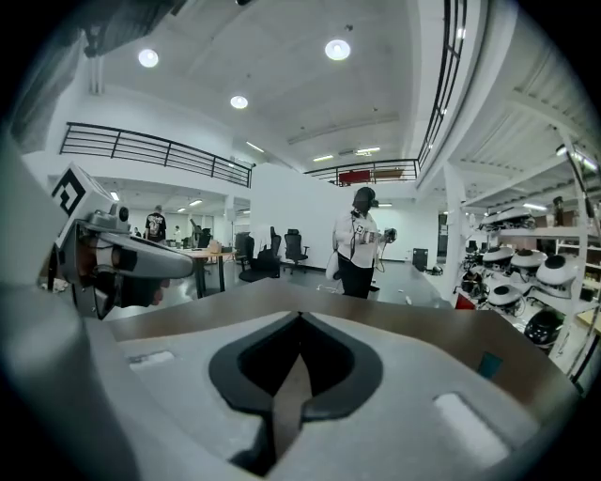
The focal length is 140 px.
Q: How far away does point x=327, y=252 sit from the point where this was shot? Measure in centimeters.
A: About 363.2 centimeters
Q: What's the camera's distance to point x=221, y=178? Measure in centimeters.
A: About 387.1 centimeters
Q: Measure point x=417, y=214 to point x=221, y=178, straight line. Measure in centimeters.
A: About 684.3 centimeters
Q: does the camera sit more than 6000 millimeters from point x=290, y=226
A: No
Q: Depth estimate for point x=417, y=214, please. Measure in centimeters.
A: About 432.7 centimeters
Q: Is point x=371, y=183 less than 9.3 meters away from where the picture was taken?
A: Yes
